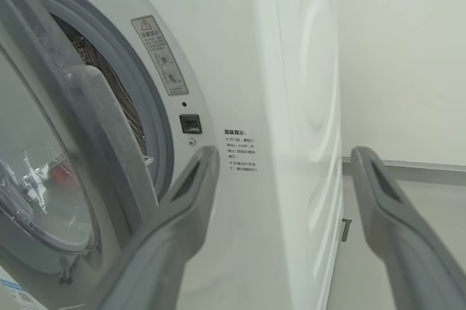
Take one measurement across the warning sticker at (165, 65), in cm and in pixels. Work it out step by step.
True size ~ 7.7 cm
Edge pixels: (141, 17), (181, 95)
Size in pixels = sqrt((181 - 141)**2 + (95 - 17)**2) = 88 px
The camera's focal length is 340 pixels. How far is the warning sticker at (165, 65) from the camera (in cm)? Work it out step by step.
Depth = focal length * true size / size in pixels = 340 * 7.7 / 88 = 29.8 cm
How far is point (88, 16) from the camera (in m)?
0.31
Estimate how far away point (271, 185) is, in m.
0.33
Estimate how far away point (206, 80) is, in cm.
29.9
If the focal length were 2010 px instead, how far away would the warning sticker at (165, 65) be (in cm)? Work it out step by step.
Depth = focal length * true size / size in pixels = 2010 * 7.7 / 88 = 175.9 cm
